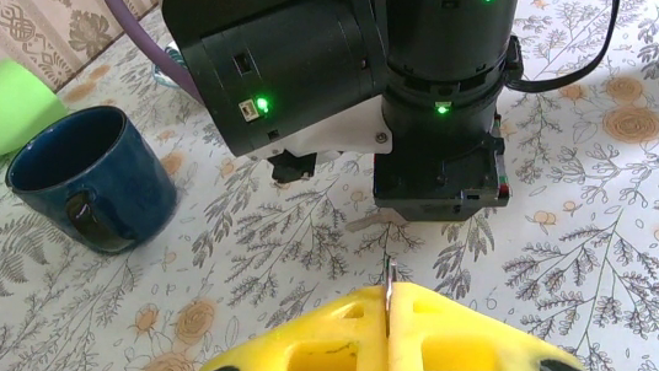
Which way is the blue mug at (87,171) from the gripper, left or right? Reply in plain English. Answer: The blue mug at (87,171)? left.
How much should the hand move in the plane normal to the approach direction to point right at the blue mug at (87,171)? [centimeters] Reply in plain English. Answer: Move 19.8 cm to the left and 8.9 cm down.
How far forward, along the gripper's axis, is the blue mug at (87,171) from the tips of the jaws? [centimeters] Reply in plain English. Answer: The blue mug at (87,171) is 20.5 cm ahead.
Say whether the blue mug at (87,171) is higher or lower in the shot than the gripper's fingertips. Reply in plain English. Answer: The blue mug at (87,171) is higher in the shot.
